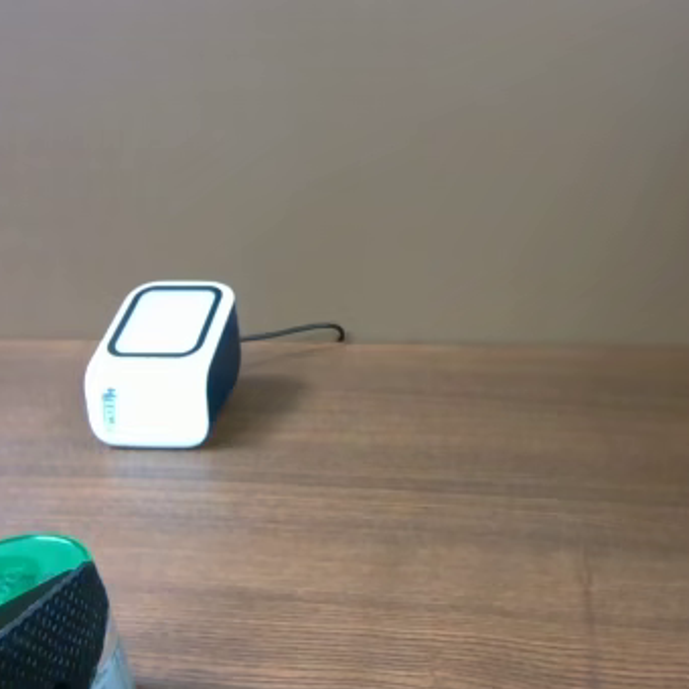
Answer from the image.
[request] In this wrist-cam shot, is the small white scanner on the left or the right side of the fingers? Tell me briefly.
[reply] Confirmed: left.
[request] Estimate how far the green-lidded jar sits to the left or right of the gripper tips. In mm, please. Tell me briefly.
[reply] From here, 156 mm to the left.
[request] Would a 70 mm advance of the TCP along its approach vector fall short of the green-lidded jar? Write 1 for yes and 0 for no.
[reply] 1
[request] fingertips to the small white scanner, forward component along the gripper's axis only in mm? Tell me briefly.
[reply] 350 mm ahead.
